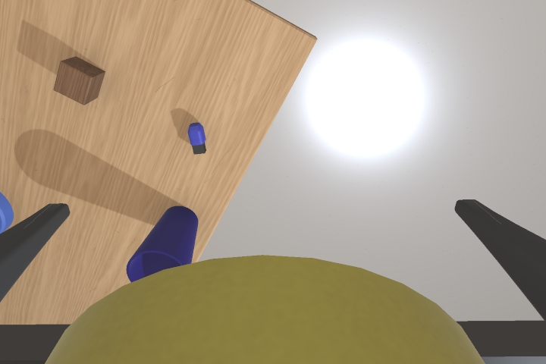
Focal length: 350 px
wrist-cam vertical offset from the gripper's centerline to the cup located at (165,241): Down 19 cm.
left or right from the gripper to the plug located at (197,138): Left.
gripper lateral delta to the block located at (79,80): Left 19 cm.
TCP correction for the spot at (62,35): Left 22 cm, then up 2 cm.
axial distance tip to the cup located at (165,241): 24 cm.
required lateral move for the cup located at (165,241): Left.
